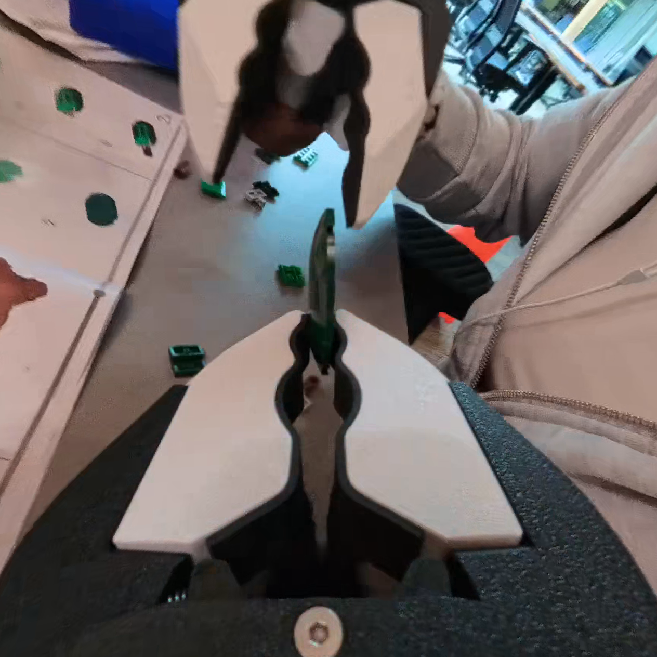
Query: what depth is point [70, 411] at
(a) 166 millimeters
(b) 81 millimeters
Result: a
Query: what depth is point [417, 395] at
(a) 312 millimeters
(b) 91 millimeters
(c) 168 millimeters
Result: b
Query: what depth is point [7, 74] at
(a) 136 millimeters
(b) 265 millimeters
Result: b
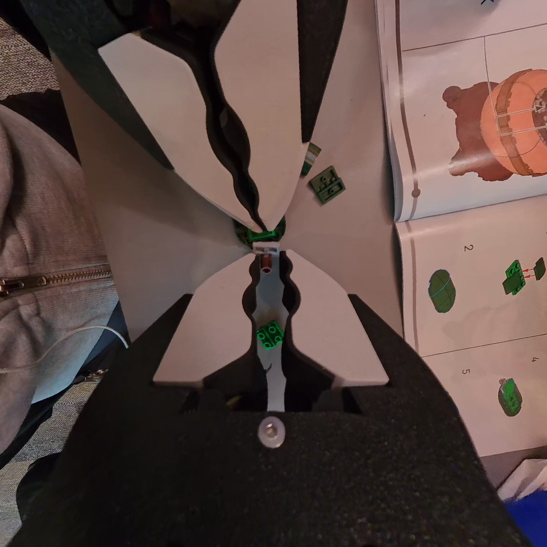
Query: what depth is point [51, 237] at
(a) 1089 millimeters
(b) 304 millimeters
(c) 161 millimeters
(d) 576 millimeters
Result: c
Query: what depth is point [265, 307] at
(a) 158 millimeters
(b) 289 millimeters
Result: a
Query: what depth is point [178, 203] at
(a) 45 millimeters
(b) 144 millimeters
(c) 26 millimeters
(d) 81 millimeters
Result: b
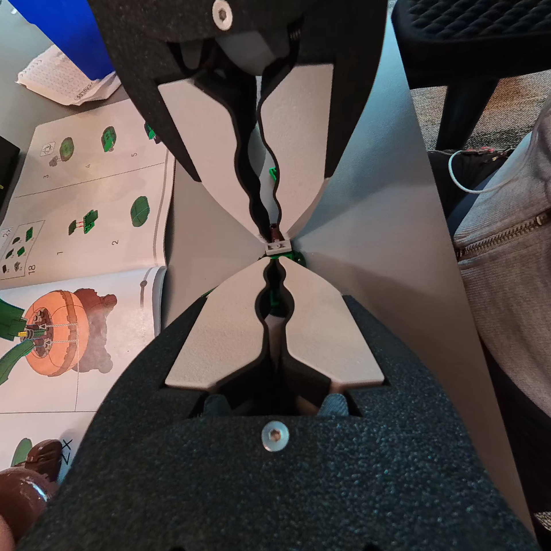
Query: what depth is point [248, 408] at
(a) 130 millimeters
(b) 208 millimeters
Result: a
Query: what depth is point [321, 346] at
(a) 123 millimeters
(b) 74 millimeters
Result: b
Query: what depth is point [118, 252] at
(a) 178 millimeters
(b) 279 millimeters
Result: a
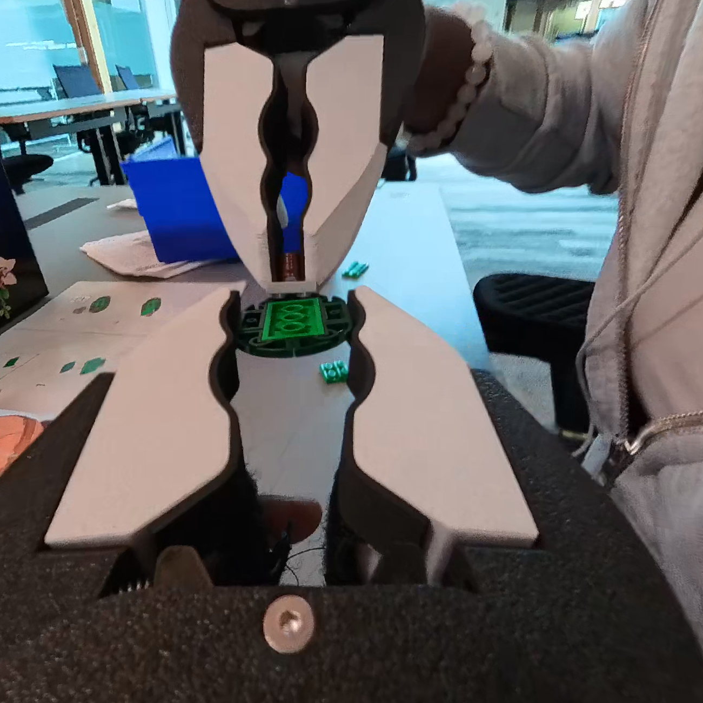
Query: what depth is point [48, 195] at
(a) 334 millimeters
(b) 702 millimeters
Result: b
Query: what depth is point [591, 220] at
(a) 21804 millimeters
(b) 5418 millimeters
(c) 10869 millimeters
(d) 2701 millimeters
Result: d
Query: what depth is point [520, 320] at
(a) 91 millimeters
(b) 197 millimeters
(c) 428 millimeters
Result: c
